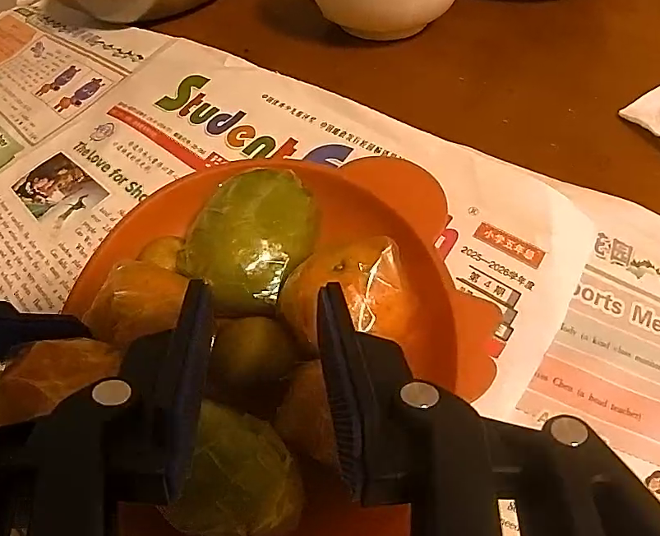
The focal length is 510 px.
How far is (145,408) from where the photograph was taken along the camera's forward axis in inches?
3.14

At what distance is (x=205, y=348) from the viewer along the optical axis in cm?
10.5

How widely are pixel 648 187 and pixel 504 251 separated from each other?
3.74 inches

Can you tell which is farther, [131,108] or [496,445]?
[131,108]

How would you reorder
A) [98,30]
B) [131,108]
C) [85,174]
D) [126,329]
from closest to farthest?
[126,329] → [85,174] → [131,108] → [98,30]

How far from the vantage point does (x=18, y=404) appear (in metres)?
0.112

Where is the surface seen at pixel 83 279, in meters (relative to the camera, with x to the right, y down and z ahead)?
(-0.089, 0.007, 0.170)

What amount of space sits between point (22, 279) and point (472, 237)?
0.195m

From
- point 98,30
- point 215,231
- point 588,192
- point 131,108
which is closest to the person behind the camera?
point 215,231

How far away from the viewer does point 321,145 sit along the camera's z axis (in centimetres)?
22.9

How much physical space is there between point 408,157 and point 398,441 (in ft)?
0.524

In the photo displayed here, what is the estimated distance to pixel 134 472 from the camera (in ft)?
0.224

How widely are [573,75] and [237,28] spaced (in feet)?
0.732

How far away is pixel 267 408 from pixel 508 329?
0.291ft

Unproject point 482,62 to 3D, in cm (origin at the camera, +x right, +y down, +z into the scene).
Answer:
(9.2, -11.6, 26.9)

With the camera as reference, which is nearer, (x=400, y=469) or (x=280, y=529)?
(x=400, y=469)

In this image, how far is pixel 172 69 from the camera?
27.2cm

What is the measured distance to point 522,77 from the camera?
10.22 inches

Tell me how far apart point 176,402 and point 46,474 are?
0.027 m

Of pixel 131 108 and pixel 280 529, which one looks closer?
pixel 280 529

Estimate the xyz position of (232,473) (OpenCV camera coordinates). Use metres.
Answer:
(-0.022, 0.052, 0.117)

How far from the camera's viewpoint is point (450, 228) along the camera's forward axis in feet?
0.642

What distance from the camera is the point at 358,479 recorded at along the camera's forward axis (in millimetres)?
76
